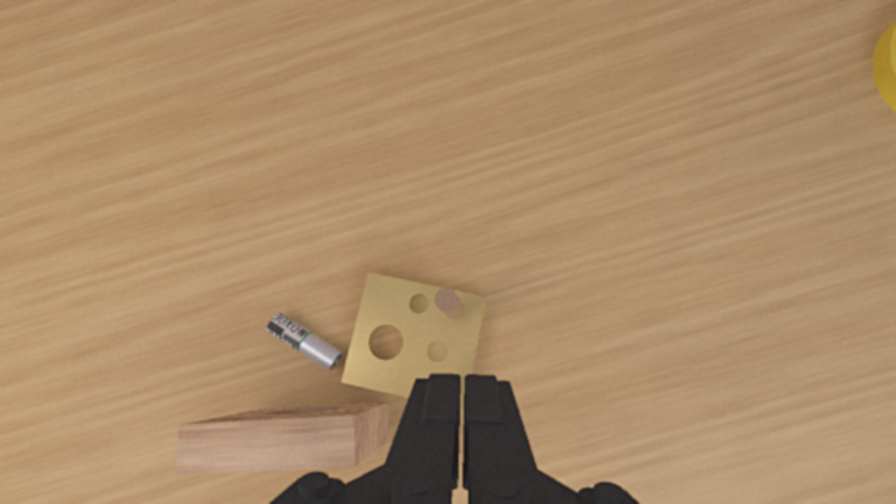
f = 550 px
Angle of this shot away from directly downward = 12 deg
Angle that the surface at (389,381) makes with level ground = 0 deg
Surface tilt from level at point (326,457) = 0 deg
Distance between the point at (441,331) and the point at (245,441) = 5 inches
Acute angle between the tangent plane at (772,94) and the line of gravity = 90 deg
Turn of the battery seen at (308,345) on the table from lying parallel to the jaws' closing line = 29 deg
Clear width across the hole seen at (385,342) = 1 inch
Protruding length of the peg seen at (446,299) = 2 inches
